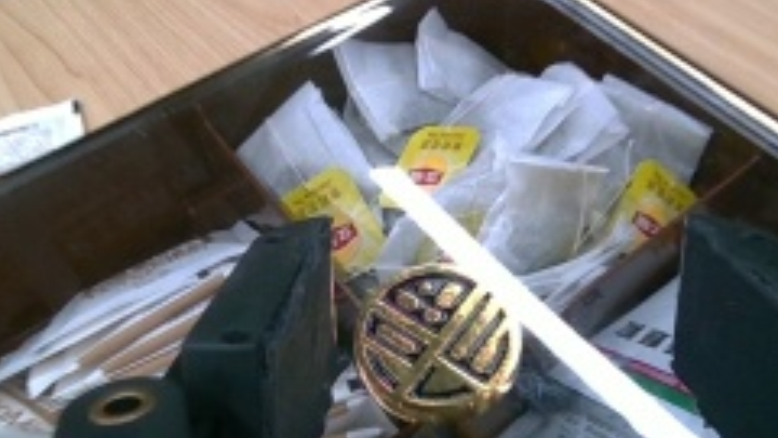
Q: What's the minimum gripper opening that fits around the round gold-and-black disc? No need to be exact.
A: About 3 cm.
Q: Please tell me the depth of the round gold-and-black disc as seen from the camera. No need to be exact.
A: About 14 cm.
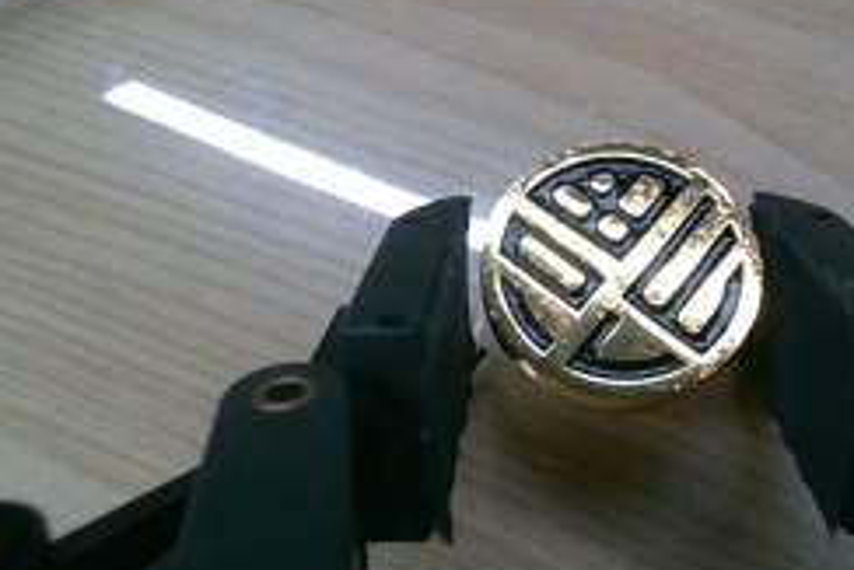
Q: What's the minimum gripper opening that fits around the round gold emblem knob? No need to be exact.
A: About 3 cm.
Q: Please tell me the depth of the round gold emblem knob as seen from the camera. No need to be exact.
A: About 9 cm.
